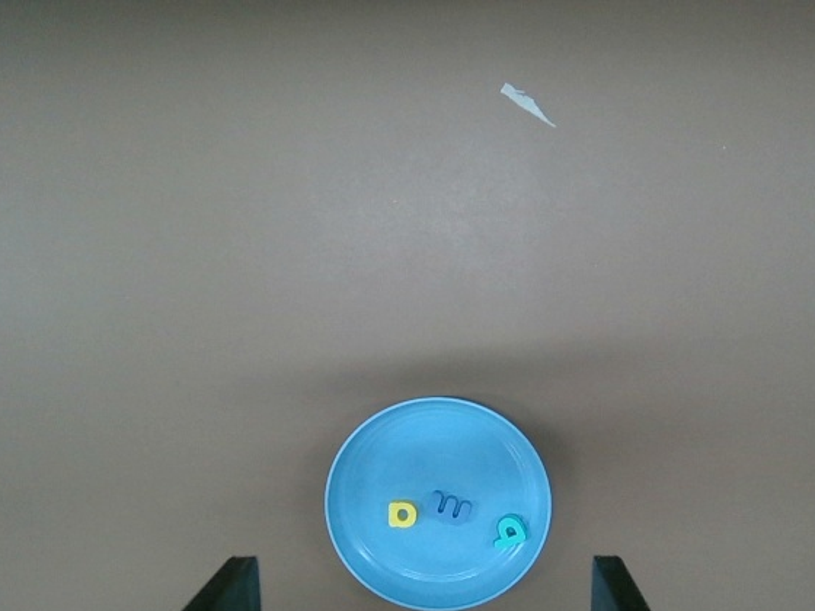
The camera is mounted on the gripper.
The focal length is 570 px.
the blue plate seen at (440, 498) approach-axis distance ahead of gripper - 0.340 m
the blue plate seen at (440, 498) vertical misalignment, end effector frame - down by 0.097 m
